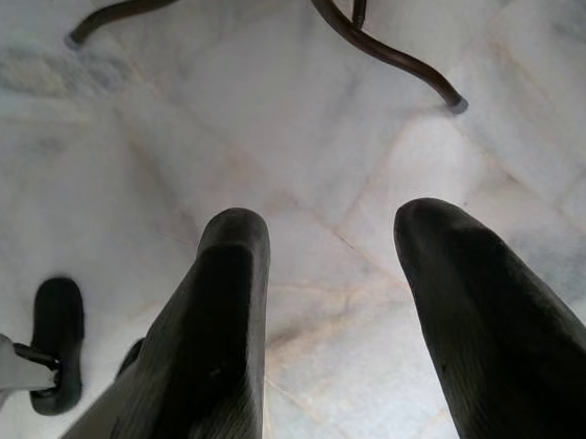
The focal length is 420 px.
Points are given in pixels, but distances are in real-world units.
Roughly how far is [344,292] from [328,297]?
0.026 metres

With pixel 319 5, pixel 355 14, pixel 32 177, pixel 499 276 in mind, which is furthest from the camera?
pixel 32 177

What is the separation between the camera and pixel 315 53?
684 millimetres

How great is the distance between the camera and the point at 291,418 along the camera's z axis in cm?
64.1

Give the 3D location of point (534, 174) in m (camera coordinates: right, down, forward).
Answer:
(0.395, -0.074, 0.688)

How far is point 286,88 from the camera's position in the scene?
2.225 ft

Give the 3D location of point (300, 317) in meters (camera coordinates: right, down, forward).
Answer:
(0.011, 0.151, 0.653)

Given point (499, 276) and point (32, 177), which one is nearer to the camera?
point (499, 276)

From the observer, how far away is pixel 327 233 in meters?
0.665

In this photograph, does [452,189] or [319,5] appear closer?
[319,5]

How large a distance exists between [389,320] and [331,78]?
15.66 inches

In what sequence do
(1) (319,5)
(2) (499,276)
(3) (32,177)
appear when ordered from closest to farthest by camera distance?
(2) (499,276) < (1) (319,5) < (3) (32,177)

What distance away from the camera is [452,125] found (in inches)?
27.02

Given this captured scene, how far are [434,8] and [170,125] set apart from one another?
1.584 feet

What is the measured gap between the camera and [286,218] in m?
0.664

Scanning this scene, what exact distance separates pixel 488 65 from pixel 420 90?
0.414ft

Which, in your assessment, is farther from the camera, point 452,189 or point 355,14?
point 452,189

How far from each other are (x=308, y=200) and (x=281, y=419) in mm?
337

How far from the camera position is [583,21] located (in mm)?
713

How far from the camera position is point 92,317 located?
0.640m

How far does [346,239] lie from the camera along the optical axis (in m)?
0.665

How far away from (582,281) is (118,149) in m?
0.772

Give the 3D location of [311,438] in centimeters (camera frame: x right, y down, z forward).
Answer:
(2.7, 33.1, 64.0)
